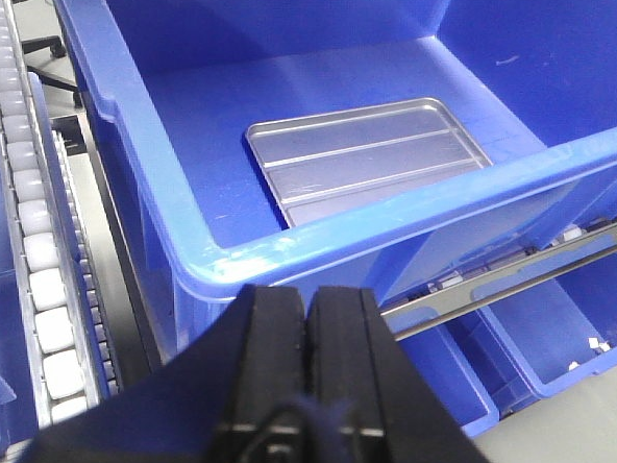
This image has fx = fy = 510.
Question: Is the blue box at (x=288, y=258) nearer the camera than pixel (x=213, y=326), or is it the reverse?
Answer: pixel (x=213, y=326)

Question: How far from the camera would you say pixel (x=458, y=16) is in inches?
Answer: 25.1

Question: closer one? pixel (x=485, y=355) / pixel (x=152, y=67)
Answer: pixel (x=152, y=67)

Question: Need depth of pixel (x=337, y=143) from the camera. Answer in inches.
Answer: 20.7

